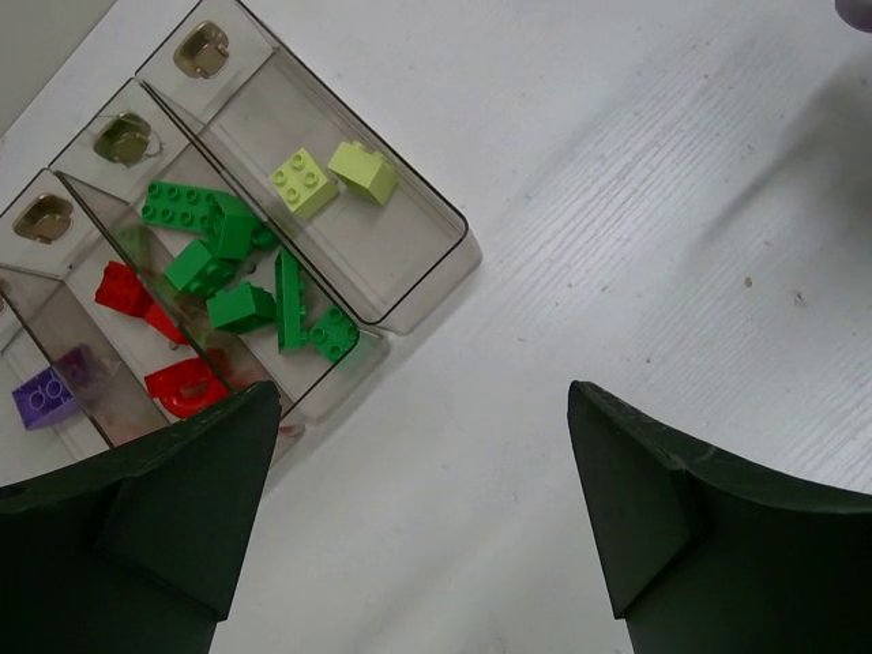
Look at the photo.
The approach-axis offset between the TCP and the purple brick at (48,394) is 12 centimeters.
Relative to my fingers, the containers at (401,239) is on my left.
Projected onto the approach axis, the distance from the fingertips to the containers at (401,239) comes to 19 centimeters.
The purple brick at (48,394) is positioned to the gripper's left.
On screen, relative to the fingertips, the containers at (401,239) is higher.
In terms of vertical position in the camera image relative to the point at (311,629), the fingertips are further up.
